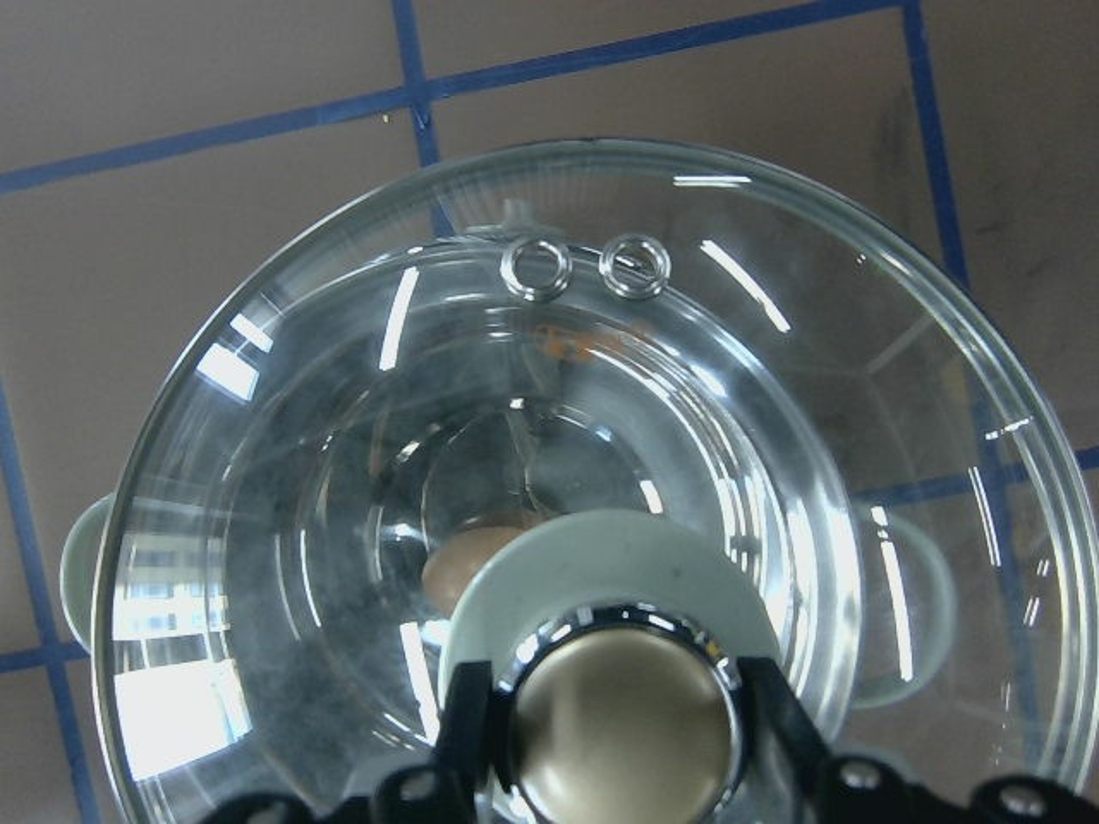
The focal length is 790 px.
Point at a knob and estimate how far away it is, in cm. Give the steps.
Position in the image: (627, 720)
Edges: (514, 723), (739, 723)
Size in the image = 739 − 514 = 225 px
Physical size ≈ 3.9 cm
Distance = focal length × physical size ÷ size in the image = 790 × 3.9 ÷ 225 = 13.7 cm
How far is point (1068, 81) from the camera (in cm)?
37.8
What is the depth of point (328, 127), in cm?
38.6
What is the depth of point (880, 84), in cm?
38.0
